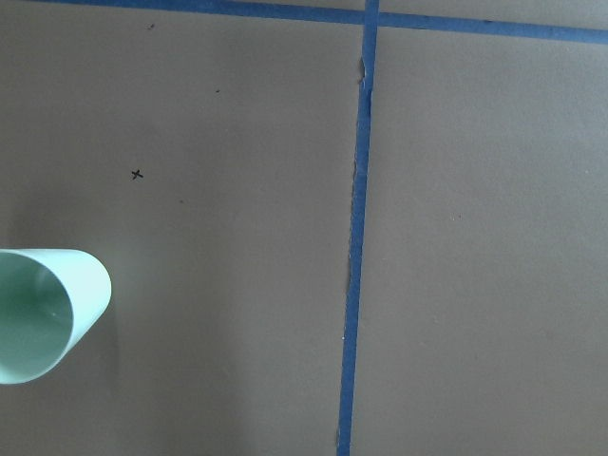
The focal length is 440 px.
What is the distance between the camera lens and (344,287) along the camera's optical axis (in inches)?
13.26

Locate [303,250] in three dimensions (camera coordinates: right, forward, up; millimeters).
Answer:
(-1, 333, -18)

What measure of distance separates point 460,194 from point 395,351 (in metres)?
0.132

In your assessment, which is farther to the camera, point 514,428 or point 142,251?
point 514,428

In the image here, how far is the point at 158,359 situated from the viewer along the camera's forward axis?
33.2cm

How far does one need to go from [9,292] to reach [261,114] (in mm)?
213

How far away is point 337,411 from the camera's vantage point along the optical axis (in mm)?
343

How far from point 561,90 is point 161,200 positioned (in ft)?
1.034

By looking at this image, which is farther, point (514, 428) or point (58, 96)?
point (514, 428)

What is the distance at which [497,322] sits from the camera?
13.62 inches

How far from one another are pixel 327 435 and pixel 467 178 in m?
0.228

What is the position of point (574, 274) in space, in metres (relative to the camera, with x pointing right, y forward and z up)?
(0.213, 0.347, -0.038)

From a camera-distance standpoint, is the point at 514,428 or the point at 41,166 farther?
the point at 514,428

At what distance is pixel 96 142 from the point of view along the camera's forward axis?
1.044 feet

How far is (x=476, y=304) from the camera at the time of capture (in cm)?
34.4

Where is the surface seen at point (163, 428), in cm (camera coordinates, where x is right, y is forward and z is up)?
(-10.8, 33.6, -15.5)

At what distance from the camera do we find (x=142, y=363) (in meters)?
0.331

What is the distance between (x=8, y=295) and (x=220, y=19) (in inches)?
9.55

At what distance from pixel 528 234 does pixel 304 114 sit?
197 mm

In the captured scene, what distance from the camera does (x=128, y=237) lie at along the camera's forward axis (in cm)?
32.4

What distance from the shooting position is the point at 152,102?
31.9cm
